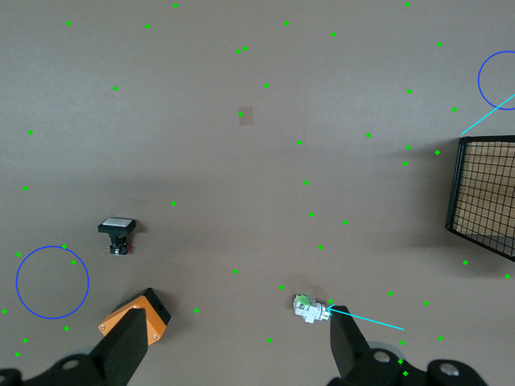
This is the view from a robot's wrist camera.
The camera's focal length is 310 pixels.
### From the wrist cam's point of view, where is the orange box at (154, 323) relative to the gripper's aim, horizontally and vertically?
Slide 6.5 inches left and 6.9 inches down.

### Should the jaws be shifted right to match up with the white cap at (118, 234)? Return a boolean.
False

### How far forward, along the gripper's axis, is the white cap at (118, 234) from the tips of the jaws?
Roughly 13.4 inches.

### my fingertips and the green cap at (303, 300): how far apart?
The green cap at (303, 300) is 15.7 inches away.

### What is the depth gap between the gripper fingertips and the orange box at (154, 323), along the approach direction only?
Roughly 13.0 inches ahead of the tips.

